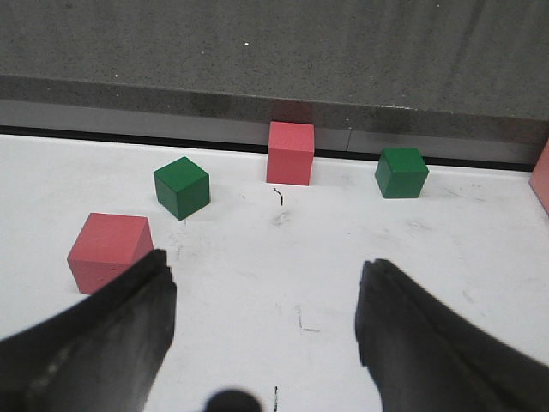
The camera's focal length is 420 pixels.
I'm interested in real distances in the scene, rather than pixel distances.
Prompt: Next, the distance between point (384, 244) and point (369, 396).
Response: 0.184 meters

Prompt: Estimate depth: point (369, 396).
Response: 0.379 meters

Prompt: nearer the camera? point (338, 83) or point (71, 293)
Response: point (71, 293)

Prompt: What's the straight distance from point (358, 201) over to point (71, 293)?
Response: 0.357 meters

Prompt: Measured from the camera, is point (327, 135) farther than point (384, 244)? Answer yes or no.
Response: yes

